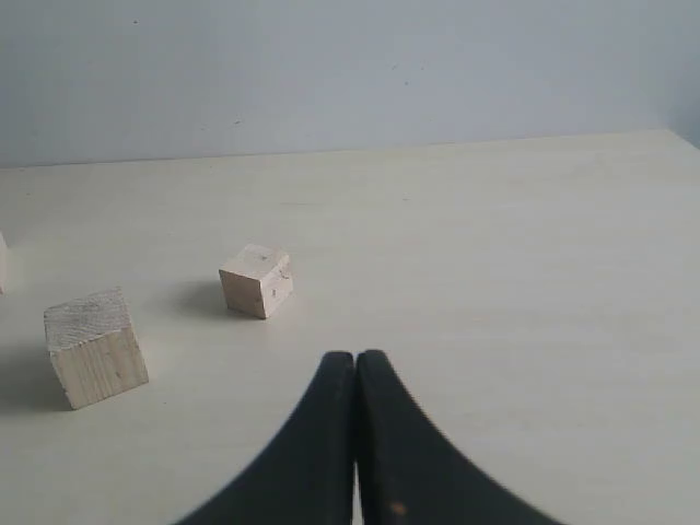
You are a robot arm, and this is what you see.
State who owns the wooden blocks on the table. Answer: I can't tell from the photo who owns the blocks.
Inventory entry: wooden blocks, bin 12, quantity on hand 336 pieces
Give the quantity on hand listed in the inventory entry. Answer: 336 pieces
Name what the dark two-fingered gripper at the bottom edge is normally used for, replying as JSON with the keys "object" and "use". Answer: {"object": "gripper", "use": "grasping and moving objects"}
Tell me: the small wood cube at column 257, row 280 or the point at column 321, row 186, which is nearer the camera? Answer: the small wood cube at column 257, row 280
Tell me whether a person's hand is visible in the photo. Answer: No, there is no hand in view.
